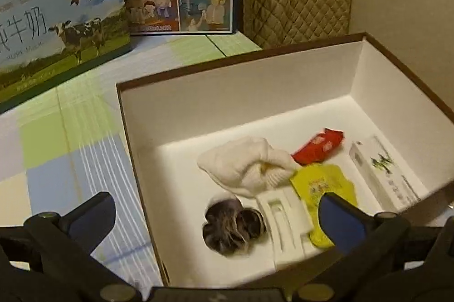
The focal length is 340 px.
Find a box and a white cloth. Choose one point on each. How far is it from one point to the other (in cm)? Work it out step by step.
Box: pixel (36, 23), depth ≈ 45.3 cm
White cloth: pixel (245, 166), depth ≈ 36.1 cm
Offset across the image ≈ 36.5 cm
Depth offset = 45.3 - 36.1 = 9.2 cm
Distance = √(offset across the image² + depth offset²) = √(36.5² + 9.2²) = 37.6 cm
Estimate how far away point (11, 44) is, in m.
0.44
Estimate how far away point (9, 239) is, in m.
0.08
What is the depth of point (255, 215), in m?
0.32
